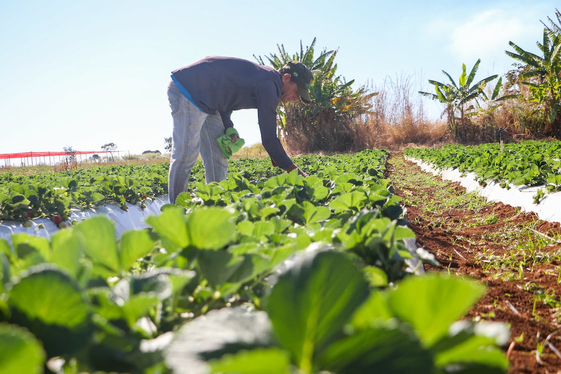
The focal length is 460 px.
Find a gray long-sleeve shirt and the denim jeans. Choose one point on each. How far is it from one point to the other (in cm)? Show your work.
Gray long-sleeve shirt: pixel (238, 94), depth ≈ 283.0 cm
Denim jeans: pixel (193, 143), depth ≈ 289.1 cm
Gap across the image ≈ 40.6 cm
Depth gap = 289.1 − 283.0 = 6.1 cm
Distance = √(gap across the image² + depth gap²) = √(40.6² + 6.1²) = 41.1 cm
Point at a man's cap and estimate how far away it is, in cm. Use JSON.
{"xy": [300, 78], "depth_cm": 287.4}
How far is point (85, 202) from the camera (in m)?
3.35
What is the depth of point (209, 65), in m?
2.75
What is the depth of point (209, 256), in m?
1.00
